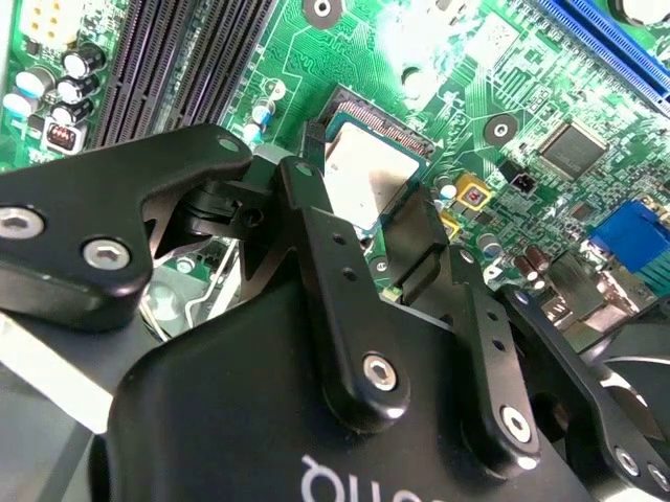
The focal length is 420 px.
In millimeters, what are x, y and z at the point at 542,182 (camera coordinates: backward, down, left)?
(-164, -26, -83)

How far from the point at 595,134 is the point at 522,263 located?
0.059 metres

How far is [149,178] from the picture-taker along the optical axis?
0.082m

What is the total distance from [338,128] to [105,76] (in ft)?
0.262

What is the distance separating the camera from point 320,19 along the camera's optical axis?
127 millimetres

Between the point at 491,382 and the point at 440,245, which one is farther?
the point at 440,245

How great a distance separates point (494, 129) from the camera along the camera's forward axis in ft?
0.491

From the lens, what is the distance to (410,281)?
136mm

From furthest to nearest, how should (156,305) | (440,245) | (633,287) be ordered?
(156,305) → (633,287) → (440,245)

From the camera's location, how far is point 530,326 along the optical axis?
11.5 cm

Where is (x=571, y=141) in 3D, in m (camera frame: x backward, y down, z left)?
(-0.151, -0.039, -0.087)

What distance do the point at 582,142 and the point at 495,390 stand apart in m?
0.116

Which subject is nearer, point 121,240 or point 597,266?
point 121,240

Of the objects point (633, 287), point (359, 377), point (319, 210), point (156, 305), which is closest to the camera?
point (359, 377)

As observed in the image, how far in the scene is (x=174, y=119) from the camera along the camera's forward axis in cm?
14.1

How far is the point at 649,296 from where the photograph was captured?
0.532ft

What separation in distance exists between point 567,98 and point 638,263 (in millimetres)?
68

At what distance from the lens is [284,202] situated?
0.102 meters

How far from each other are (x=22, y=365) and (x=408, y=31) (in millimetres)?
131

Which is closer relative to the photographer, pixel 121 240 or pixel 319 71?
pixel 121 240

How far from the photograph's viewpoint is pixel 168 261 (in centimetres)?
18.5

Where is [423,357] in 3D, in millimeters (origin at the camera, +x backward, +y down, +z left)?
(-85, 22, -19)
